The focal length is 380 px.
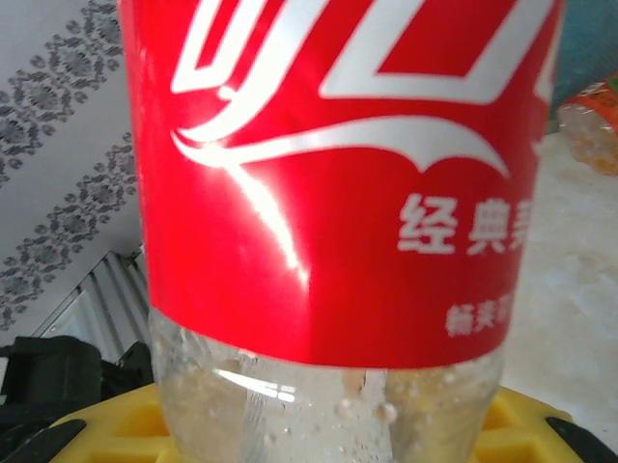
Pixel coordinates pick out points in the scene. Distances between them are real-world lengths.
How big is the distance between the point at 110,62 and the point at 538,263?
541 mm

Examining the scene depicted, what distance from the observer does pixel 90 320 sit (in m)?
0.526

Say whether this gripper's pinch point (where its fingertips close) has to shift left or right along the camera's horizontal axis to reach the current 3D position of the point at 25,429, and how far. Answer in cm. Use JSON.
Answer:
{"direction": "left", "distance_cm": 19.0}

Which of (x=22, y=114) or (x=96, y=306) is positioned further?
(x=96, y=306)

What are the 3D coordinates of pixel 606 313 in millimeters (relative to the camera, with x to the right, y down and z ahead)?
(191, 50, 242)

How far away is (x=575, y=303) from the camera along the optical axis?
0.253 m

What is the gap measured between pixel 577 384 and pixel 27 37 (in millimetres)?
622

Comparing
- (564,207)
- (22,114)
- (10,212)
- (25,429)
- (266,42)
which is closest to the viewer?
(266,42)

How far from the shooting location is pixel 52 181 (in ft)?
1.681

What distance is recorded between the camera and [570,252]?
27.1 centimetres

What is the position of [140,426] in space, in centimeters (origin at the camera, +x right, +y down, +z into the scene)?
(-3.1, 3.5, 7.0)

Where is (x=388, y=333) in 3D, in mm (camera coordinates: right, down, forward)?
(11, 13, 52)

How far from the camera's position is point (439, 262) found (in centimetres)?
5.2

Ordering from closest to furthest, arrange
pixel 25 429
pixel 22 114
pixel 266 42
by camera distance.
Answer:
pixel 266 42
pixel 25 429
pixel 22 114

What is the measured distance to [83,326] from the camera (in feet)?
1.728

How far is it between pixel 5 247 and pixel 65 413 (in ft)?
1.191

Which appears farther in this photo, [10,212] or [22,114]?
[10,212]

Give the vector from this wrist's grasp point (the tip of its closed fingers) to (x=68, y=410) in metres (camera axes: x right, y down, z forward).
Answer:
(-0.172, 0.089, 0.173)

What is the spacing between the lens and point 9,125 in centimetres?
45.9

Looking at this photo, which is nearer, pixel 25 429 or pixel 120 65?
pixel 25 429

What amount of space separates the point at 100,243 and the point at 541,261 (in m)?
0.583

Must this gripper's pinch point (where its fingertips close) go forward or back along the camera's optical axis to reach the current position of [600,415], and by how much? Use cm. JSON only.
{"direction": "forward", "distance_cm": 12.5}

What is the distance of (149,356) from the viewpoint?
419 mm

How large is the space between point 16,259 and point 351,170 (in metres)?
0.634

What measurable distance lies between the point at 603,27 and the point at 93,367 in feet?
1.457

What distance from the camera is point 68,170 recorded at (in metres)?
0.517

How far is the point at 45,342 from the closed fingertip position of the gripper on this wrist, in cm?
28.7
